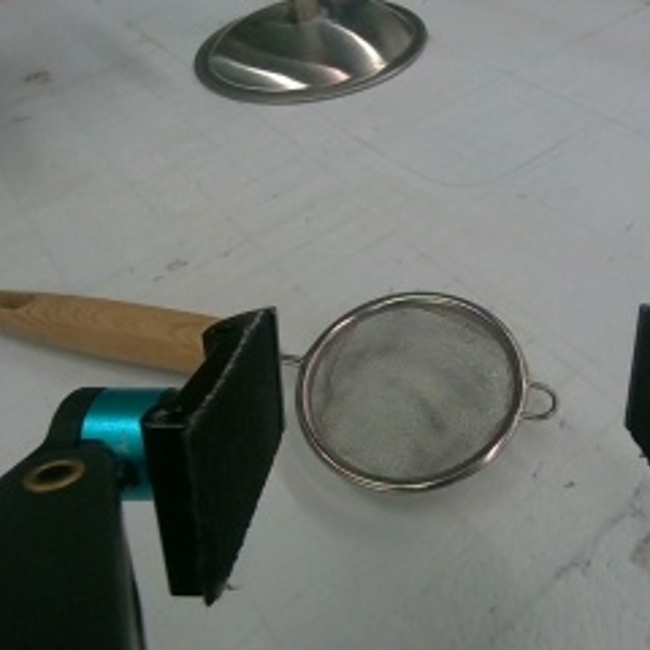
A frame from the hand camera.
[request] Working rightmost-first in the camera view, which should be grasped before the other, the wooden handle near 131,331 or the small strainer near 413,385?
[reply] the small strainer
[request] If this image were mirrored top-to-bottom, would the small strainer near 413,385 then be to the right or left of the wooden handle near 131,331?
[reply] right
